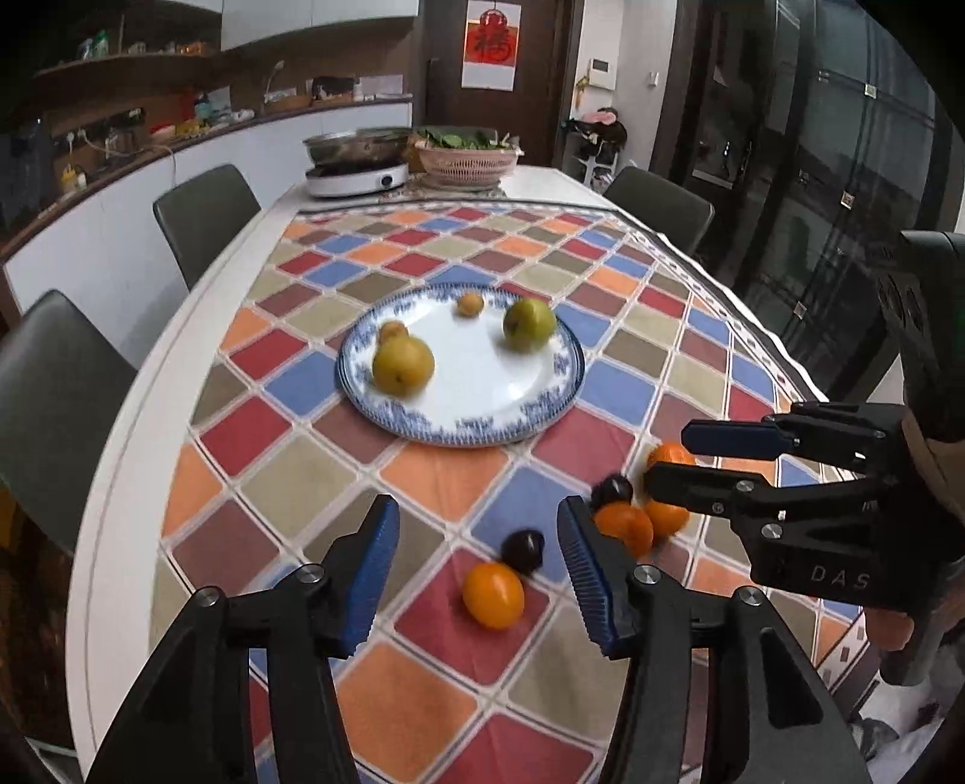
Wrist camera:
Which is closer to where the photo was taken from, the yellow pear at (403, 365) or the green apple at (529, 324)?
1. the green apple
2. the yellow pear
2
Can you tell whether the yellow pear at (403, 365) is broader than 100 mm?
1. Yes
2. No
2
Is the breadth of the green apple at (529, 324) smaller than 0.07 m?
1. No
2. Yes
2
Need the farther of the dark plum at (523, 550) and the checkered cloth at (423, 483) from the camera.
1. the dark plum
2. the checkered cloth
2
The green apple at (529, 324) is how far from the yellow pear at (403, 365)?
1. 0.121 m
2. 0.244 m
1
